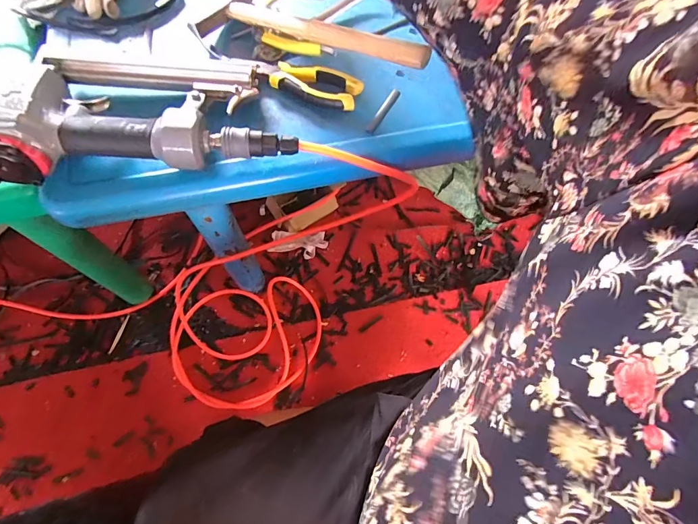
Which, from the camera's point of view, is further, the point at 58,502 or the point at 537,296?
the point at 58,502

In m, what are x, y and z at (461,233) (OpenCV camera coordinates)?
(0.274, -0.067, 0.975)

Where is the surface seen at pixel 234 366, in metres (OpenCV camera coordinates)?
(-0.238, 0.218, 0.798)

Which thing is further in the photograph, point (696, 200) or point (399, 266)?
point (399, 266)

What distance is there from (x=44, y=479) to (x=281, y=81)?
819mm

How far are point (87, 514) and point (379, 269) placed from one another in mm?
691

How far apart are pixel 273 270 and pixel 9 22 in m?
0.584

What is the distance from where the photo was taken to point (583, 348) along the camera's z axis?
0.170 metres

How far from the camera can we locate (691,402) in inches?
5.07

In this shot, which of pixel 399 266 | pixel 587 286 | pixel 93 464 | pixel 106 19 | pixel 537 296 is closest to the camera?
pixel 587 286

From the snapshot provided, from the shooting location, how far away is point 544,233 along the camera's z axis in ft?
0.852

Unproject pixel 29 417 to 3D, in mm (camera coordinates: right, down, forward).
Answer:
(-622, 304, 735)

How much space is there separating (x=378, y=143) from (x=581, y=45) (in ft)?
0.751

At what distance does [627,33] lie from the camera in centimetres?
19.9

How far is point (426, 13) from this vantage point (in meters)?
0.328

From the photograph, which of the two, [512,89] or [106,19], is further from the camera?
[106,19]

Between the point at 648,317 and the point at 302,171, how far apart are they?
0.328 metres

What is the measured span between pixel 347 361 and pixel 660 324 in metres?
0.703

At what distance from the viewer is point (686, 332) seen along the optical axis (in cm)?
14.3

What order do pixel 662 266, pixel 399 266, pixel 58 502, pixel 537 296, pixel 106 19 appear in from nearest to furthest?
1. pixel 662 266
2. pixel 537 296
3. pixel 58 502
4. pixel 106 19
5. pixel 399 266

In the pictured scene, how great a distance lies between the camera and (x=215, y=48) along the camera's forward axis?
1.568 feet

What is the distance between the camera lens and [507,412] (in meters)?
0.187

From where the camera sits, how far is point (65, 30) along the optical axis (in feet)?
1.545
